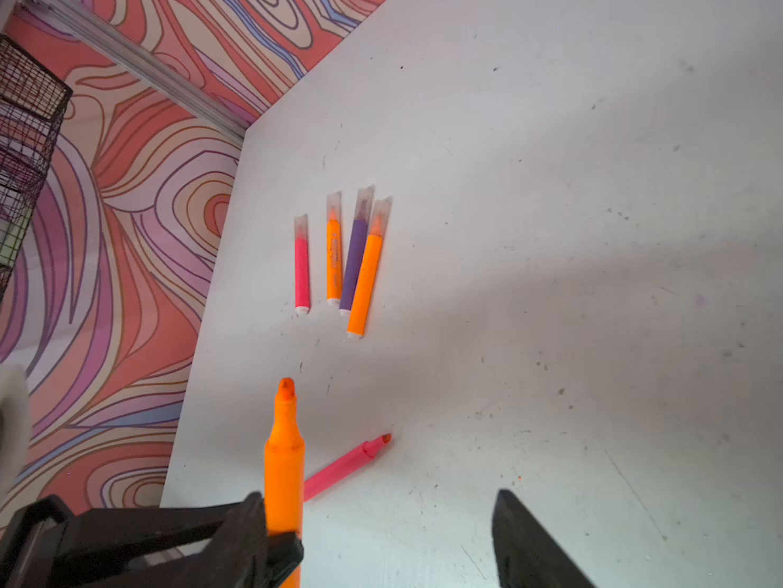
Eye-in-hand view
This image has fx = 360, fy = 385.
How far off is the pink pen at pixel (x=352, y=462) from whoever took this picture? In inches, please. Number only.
11.7
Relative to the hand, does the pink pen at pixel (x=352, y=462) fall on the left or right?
left
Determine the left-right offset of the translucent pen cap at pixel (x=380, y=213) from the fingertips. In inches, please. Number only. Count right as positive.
0.5
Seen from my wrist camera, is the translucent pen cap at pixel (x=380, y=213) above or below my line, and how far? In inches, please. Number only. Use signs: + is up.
0.2
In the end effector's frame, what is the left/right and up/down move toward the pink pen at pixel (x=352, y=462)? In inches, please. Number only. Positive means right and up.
[-0.5, -6.0]
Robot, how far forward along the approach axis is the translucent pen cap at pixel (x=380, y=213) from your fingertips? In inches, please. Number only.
11.9
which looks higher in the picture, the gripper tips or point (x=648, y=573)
the gripper tips
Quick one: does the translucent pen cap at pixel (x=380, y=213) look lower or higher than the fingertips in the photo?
higher
